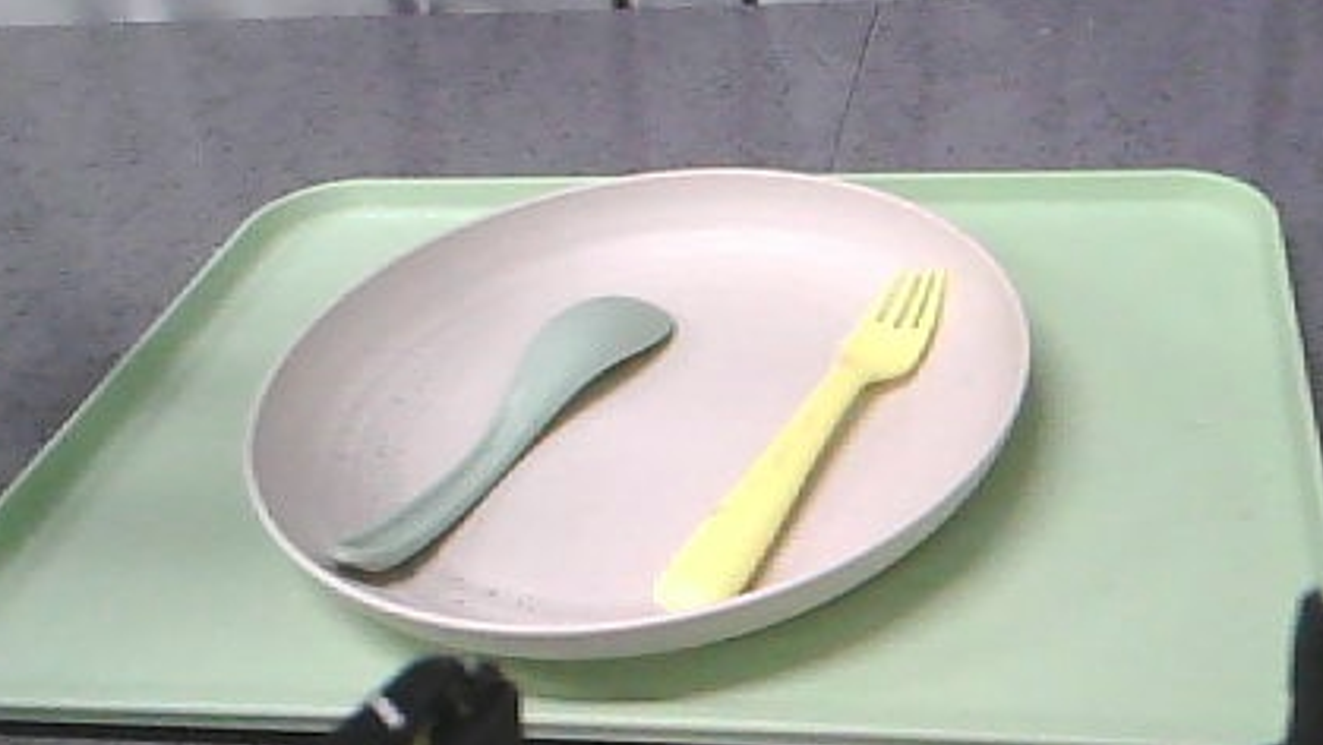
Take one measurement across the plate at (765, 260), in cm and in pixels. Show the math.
True size ≈ 21.9 cm
Edges: (250, 493), (1027, 338)
Size in the image = √((1027 - 250)² + (493 - 338)²) = 792 px
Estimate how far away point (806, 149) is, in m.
0.633
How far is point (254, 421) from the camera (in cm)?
44.4
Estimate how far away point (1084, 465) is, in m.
0.446
